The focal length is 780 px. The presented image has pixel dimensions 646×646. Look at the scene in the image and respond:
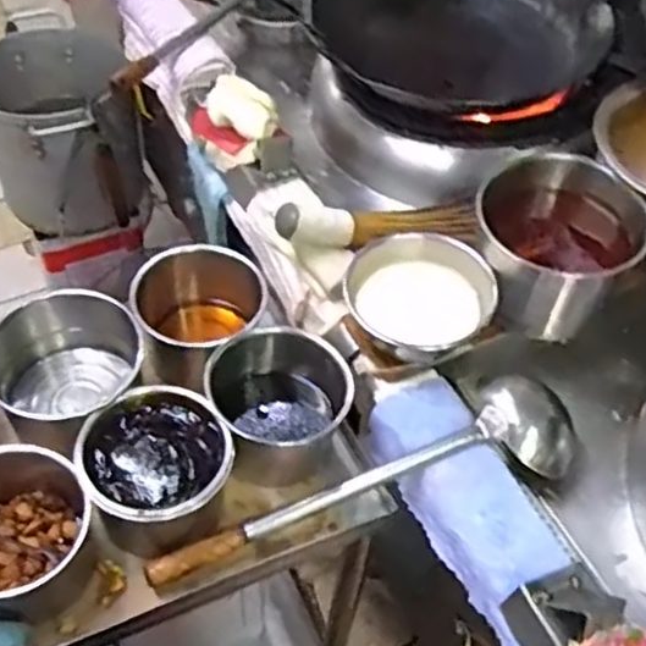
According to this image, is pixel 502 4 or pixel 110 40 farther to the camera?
pixel 110 40

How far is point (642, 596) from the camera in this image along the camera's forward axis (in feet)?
2.747

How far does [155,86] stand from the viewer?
129.2cm

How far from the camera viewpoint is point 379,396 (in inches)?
35.82

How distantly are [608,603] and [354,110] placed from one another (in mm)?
883

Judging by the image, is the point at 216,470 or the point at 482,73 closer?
the point at 216,470

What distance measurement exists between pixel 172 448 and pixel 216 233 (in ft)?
1.689

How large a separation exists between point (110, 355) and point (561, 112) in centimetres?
77.2

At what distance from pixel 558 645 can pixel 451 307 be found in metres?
0.395

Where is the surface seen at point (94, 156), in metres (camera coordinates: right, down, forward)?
(-0.449, -0.323, 1.554)

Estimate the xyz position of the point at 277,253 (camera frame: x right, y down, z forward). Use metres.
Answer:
(-0.062, -0.093, 1.079)

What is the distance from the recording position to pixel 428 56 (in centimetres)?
141.4

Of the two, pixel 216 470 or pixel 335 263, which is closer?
pixel 216 470

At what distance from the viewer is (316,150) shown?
136.0 centimetres

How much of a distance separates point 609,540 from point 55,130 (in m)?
1.182

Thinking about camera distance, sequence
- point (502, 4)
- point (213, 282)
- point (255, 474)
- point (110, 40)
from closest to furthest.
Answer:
point (255, 474)
point (213, 282)
point (502, 4)
point (110, 40)

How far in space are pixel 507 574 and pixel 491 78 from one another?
0.946m

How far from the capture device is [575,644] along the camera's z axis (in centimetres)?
69.5

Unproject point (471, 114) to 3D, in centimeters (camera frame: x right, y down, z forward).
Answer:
(23.0, -32.1, 127.6)

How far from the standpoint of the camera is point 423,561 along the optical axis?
152.7cm

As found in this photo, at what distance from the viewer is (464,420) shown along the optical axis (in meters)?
0.875

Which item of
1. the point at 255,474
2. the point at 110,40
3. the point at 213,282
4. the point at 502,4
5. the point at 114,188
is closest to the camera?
the point at 255,474

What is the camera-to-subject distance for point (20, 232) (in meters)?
2.259
